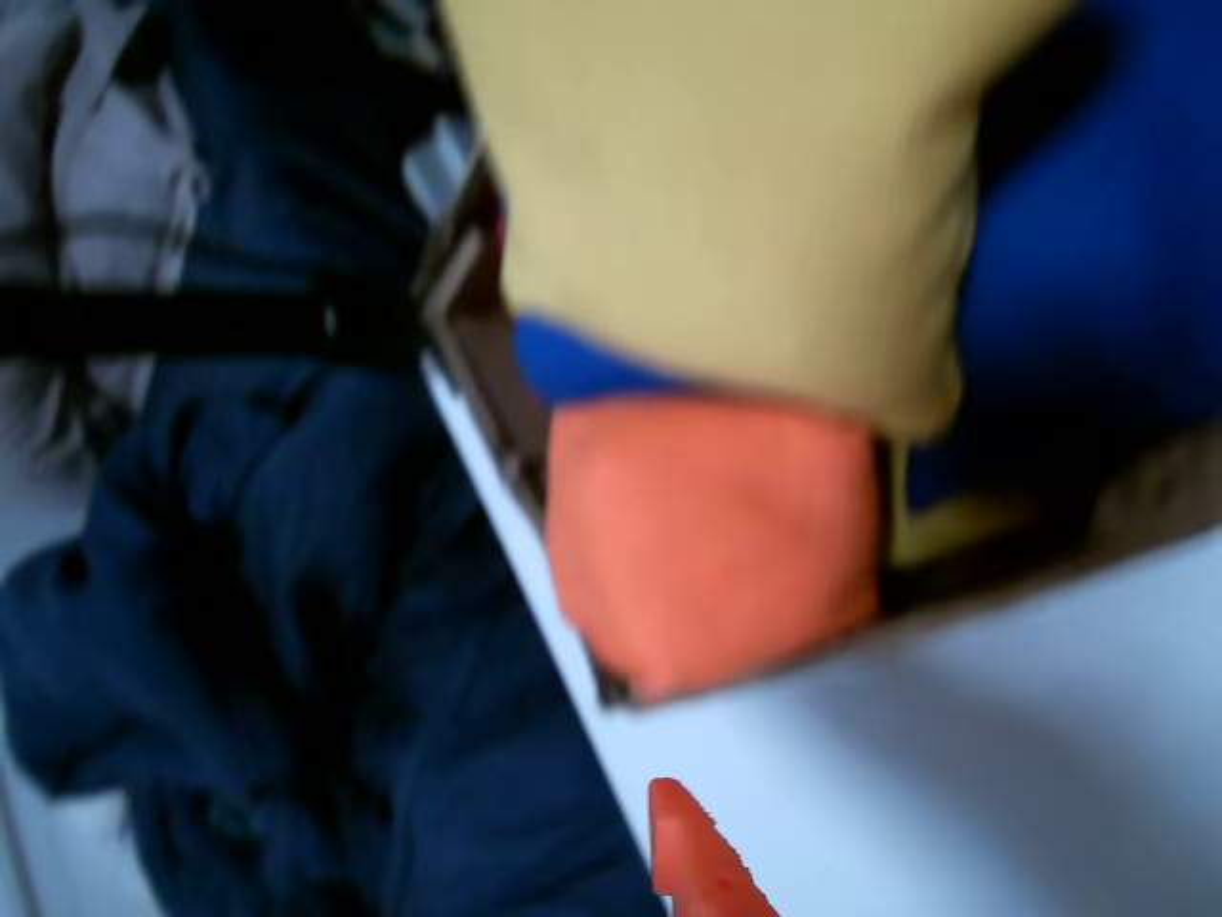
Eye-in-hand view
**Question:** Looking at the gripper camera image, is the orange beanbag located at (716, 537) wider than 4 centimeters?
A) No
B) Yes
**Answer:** B

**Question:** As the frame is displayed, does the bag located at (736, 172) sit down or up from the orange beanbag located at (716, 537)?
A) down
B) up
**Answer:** B

